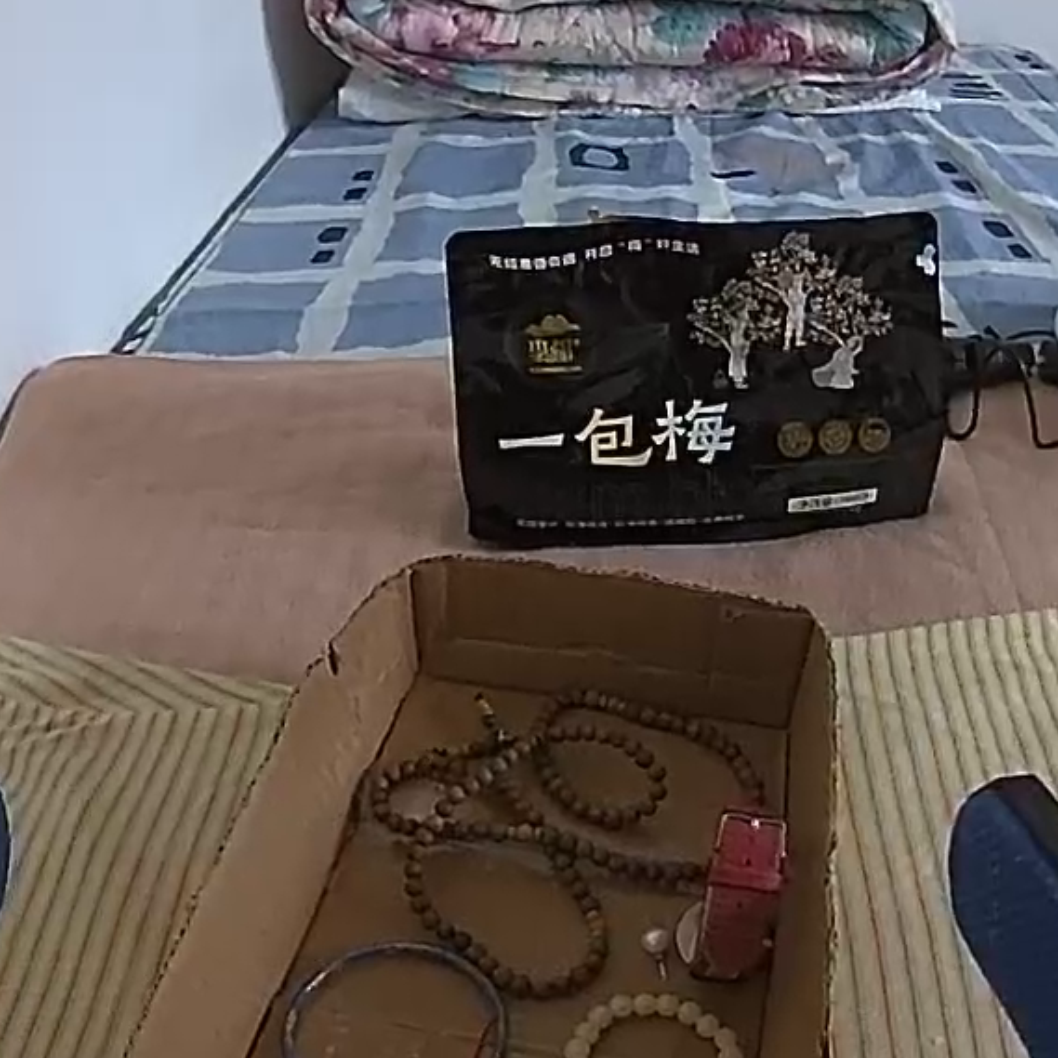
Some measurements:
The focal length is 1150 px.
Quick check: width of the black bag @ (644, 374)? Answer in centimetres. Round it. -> roughly 15 centimetres
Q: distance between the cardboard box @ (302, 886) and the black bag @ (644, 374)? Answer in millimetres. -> roughly 282 millimetres
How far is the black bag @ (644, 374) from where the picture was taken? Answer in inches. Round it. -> roughly 21 inches
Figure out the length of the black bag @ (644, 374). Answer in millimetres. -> roughly 237 millimetres
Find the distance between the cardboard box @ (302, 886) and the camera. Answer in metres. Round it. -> roughly 0.37 metres
